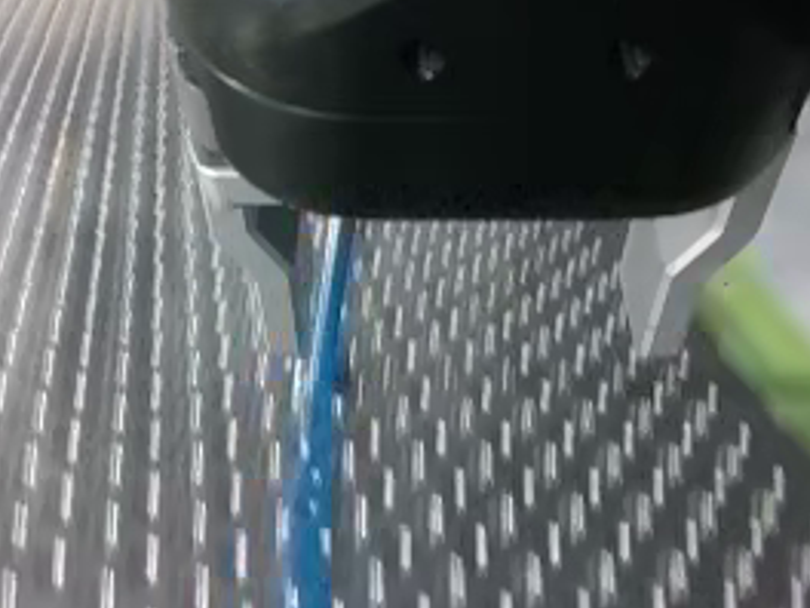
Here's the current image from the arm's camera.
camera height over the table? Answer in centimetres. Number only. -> 16.7
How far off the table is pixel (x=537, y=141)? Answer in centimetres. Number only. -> 13.9
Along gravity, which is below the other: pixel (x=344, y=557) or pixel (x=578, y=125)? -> pixel (x=344, y=557)
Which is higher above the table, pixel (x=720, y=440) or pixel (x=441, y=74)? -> pixel (x=441, y=74)
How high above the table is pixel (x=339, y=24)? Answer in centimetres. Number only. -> 14.7
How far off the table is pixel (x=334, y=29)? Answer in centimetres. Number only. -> 14.7
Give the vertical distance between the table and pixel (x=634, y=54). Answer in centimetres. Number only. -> 14.9
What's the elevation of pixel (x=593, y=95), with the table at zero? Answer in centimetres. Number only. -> 14.4
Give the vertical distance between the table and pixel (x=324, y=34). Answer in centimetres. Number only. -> 14.6
